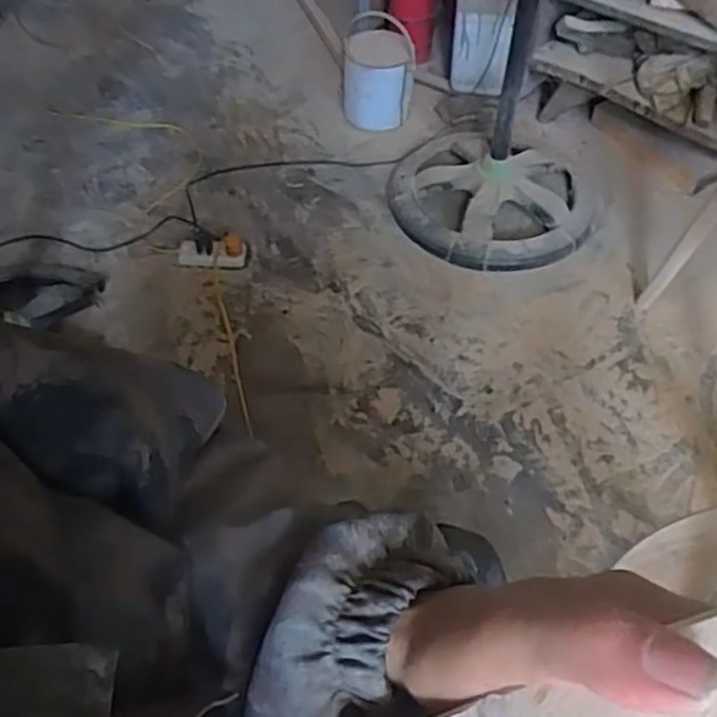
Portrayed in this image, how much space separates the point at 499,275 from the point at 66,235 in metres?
0.94

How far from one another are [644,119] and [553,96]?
274 millimetres

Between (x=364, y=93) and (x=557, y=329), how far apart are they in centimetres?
78.8

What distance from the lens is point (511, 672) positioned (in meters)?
0.22

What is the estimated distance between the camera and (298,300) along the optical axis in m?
1.52

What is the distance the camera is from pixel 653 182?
181.0 centimetres

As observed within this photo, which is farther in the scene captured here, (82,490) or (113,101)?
(113,101)

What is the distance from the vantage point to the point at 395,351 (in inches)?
57.60

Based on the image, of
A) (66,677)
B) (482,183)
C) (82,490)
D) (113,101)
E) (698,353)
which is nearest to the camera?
(66,677)

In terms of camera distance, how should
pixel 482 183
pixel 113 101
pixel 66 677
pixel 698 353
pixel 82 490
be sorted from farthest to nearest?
pixel 113 101 → pixel 482 183 → pixel 698 353 → pixel 82 490 → pixel 66 677

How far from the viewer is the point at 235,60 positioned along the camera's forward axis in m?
2.06

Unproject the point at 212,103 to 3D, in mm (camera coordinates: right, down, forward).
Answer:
(-369, -645, 1856)

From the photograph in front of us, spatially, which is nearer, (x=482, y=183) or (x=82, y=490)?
(x=82, y=490)

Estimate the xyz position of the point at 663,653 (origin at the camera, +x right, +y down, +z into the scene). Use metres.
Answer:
(0.081, 0.079, 0.195)

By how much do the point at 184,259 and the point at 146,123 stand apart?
0.47 m

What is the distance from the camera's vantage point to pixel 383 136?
6.145ft

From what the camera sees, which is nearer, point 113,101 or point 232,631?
point 232,631

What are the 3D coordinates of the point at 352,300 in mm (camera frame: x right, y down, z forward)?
(-13, -120, 1532)

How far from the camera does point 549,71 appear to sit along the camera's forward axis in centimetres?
180.6

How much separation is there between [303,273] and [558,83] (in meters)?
0.91

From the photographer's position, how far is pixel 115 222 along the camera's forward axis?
5.281ft

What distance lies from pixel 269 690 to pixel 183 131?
1722 mm

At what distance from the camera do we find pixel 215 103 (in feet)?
6.09
